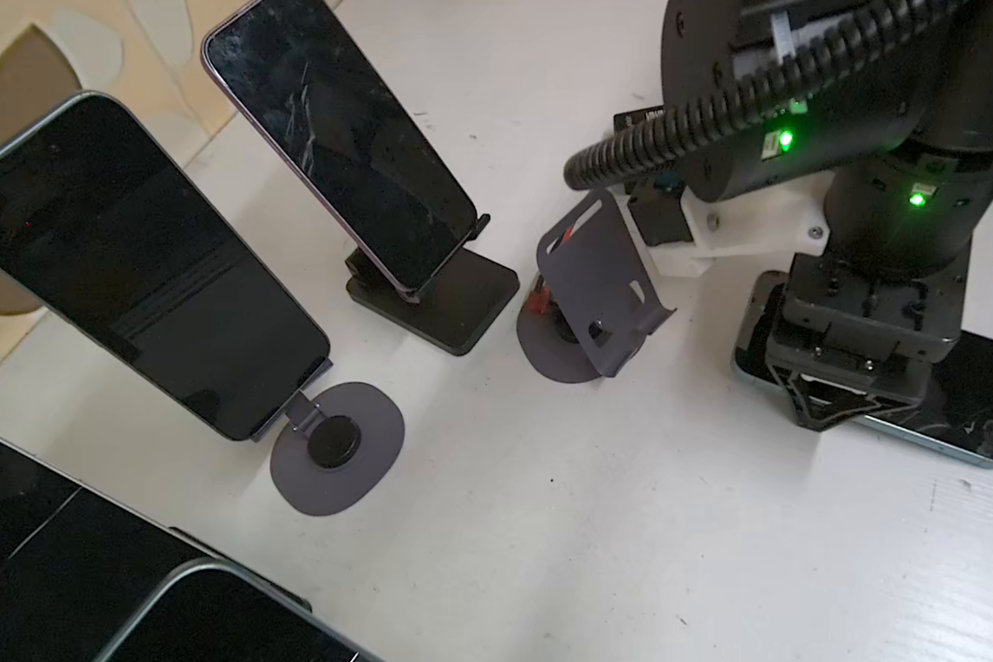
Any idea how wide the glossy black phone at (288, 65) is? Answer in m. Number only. 0.069
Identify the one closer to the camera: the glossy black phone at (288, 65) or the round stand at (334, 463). glossy black phone
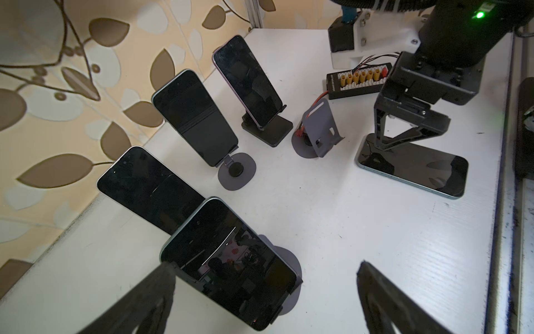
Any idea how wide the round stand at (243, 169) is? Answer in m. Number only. 0.054
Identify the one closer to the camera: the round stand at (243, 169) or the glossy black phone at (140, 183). glossy black phone
